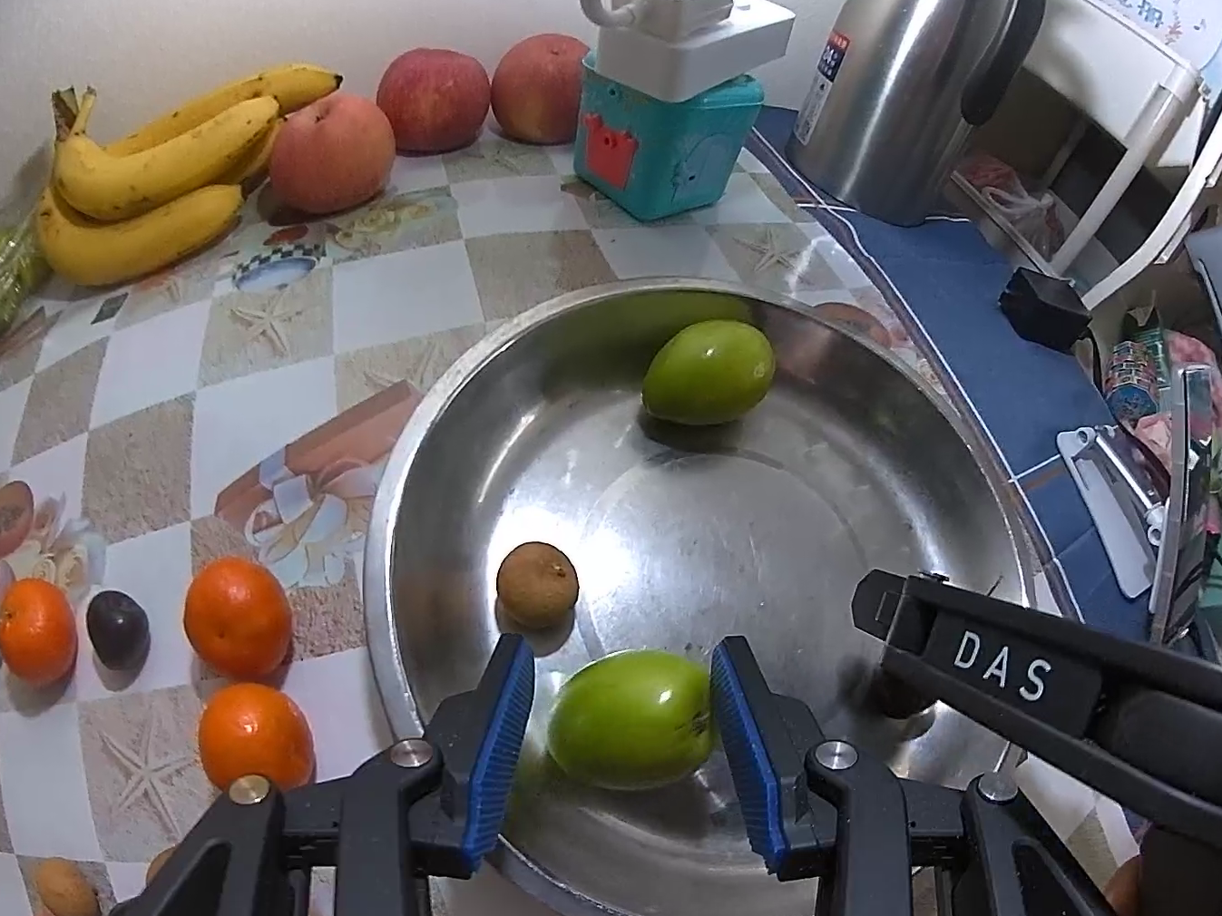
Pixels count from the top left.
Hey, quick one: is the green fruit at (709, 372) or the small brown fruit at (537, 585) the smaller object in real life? the small brown fruit
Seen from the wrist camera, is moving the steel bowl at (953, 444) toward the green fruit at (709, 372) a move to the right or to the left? left
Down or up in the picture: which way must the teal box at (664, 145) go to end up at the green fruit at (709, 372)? down
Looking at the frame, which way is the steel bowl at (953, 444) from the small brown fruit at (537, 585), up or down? up
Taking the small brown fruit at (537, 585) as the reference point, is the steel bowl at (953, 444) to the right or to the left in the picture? right
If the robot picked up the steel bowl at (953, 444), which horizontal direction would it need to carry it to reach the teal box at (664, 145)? left
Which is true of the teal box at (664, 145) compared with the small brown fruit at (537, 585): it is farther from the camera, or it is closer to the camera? farther
